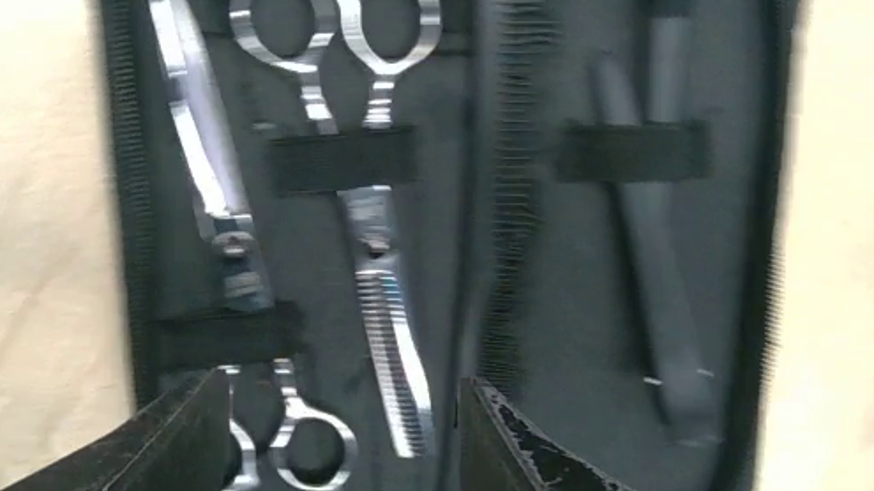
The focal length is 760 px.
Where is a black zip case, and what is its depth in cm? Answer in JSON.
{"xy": [481, 209], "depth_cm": 22.8}
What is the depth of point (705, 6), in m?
0.22
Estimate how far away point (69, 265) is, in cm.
21.3
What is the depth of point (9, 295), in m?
0.21
